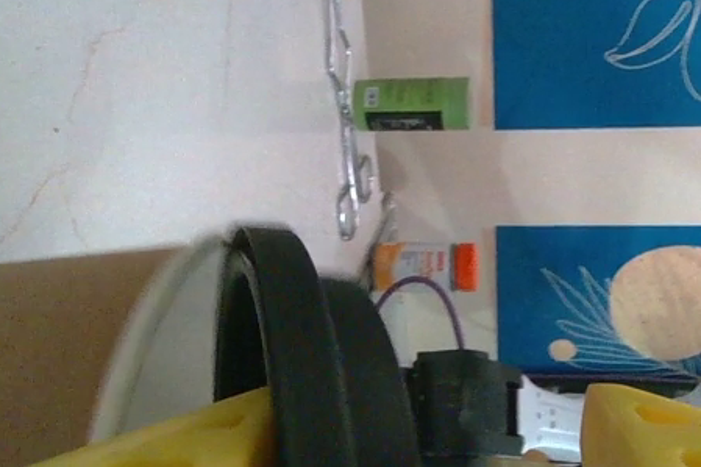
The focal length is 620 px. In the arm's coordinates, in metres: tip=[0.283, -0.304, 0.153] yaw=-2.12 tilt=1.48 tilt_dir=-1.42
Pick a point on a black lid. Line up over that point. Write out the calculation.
Black lid: pixel (313, 408)
Going straight down, the gripper lands: left of the picture
Gap right in the picture ≈ -0.023 m, after correcting for the viewing angle (in raw pixels, the point is right of the landing spot)
Gap up in the picture ≈ 0.003 m
Picture right, in the arm's axes = (cos(yaw), sin(yaw)) = (cos(-2.12), sin(-2.12)) = (-0.522, -0.853)
Picture up, in the arm's axes = (-sin(yaw), cos(yaw)) = (0.853, -0.522)
Move = gap right * picture right + gap up * picture up = -0.023 * (-0.522, -0.853) + 0.003 * (0.853, -0.522) = (0.015, 0.018) m
New position = tip + move = (0.283, -0.304) + (0.015, 0.018) = (0.298, -0.286) m
Distance to move = sqrt(0.015^2 + 0.018^2) = 0.023 m
Lined up before the move (within 0.02 m)? 0.023 >= 0.02, so no
